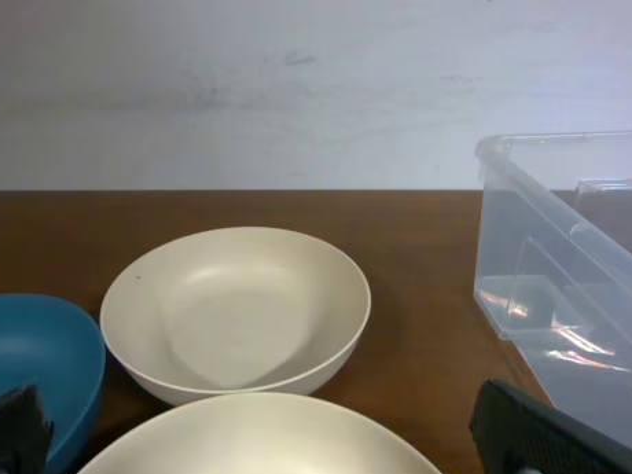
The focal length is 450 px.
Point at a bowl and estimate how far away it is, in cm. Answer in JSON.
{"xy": [238, 307], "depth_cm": 39.7}
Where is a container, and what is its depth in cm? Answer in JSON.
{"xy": [588, 275], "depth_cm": 23.6}
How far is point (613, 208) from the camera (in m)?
0.370
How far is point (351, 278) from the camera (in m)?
0.357
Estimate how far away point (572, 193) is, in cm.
37.1
